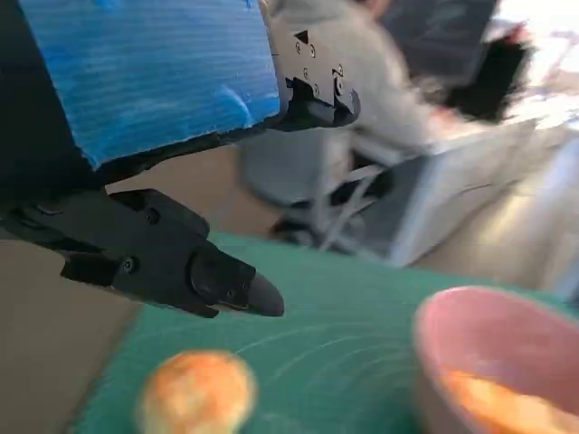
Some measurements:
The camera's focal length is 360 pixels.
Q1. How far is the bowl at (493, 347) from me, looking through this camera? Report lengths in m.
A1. 0.333 m.

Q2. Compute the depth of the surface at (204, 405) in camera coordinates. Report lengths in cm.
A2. 22.8 cm.

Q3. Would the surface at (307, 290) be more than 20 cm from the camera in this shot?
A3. Yes.

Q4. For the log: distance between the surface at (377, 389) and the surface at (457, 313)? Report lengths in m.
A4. 0.101 m.

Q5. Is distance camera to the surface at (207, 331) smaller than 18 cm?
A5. No.

